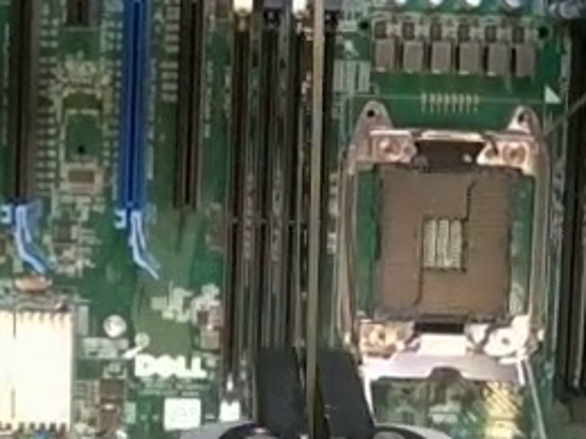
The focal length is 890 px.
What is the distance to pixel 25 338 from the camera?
12.89 inches

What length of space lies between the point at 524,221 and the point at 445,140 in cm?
4.3

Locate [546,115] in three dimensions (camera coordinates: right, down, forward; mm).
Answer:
(94, -39, 336)

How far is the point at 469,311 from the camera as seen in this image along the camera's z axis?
0.343 meters

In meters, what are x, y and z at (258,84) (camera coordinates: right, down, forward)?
(-0.013, -0.050, 0.325)

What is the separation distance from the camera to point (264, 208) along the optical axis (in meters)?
0.330

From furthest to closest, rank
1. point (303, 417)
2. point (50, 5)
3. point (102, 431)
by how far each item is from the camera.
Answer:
point (102, 431) → point (50, 5) → point (303, 417)

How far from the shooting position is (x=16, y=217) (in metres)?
0.312

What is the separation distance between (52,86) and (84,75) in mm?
12

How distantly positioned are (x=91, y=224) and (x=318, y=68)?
102 millimetres

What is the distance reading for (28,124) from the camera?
0.315 meters

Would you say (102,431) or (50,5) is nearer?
(50,5)

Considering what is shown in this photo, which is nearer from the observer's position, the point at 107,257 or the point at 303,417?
the point at 303,417

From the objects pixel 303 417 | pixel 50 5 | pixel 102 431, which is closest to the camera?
pixel 303 417

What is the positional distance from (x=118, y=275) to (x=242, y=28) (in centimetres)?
10.3

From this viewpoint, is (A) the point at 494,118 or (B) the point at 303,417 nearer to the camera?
(B) the point at 303,417

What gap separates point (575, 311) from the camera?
1.139ft

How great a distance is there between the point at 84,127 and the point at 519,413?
0.196m

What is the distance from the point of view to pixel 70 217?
328mm

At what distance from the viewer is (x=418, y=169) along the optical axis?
333mm

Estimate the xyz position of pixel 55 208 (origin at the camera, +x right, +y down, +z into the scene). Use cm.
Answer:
(-8.9, -0.4, 32.7)

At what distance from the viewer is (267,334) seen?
0.337 m

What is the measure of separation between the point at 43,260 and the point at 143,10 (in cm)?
9.9
